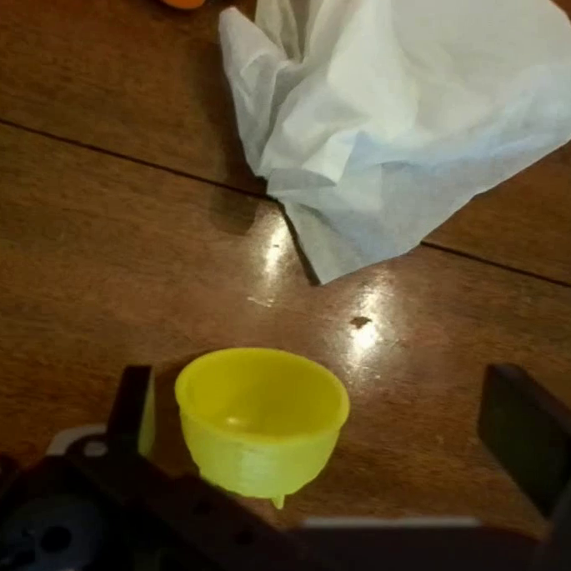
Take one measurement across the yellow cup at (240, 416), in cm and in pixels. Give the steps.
True size ~ 5.5 cm
Edge pixels: (175, 395), (334, 447)
Size in pixels = sqrt((334 - 175)**2 + (447 - 395)**2) = 167 px
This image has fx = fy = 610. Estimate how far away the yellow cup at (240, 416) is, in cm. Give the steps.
Distance from the camera = focal length * true size / size in pixels = 610 * 5.5 / 167 = 20.1 cm
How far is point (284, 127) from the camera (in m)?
0.227
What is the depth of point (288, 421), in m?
0.221
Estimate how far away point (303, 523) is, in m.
0.249
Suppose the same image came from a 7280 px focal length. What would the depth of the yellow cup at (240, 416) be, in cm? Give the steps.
Distance from the camera = focal length * true size / size in pixels = 7280 * 5.5 / 167 = 239.8 cm
